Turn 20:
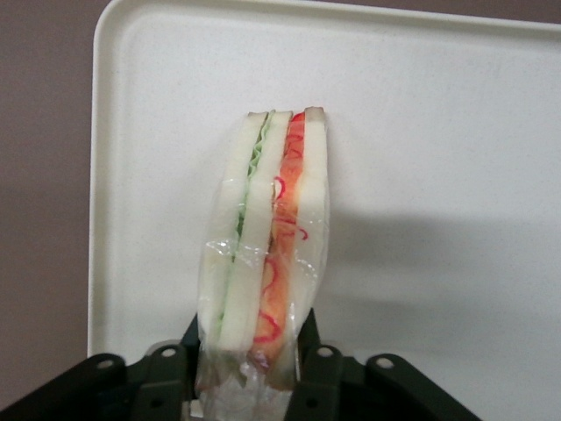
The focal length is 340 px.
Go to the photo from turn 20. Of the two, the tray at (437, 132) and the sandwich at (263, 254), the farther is the tray.
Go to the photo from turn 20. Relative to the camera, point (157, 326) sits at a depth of 0.234 m.
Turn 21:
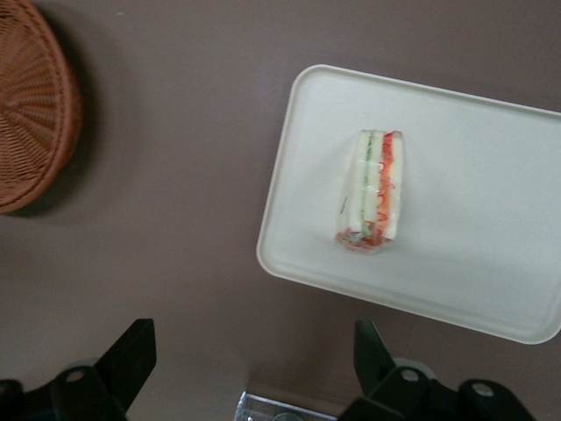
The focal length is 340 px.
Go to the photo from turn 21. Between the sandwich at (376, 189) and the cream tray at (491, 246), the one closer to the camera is the sandwich.
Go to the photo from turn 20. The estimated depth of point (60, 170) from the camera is 0.223 m.
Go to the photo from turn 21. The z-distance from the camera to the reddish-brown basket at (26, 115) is 0.455 m.
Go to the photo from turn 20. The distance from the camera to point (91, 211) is 0.217 m.
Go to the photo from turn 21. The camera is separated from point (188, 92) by 0.431 m.
